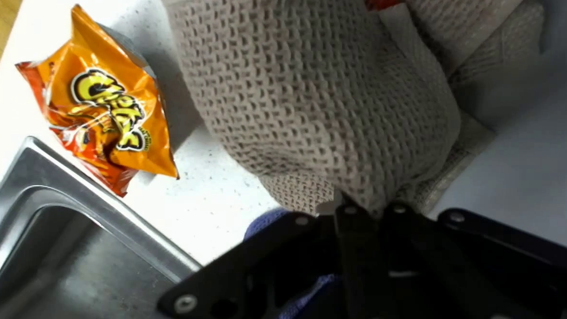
> Estimate the distance between the camera and pixel [57, 259]. Roughly is fine.
22 inches
> does the brown towel located at [311, 89] exceed 10 inches in distance from the camera
Return a boolean.
false
> Of pixel [181, 177] and pixel [284, 229], which one is farther from the camera?
pixel [181, 177]
> please estimate depth for pixel [165, 198]
Roughly is fine.
12 inches
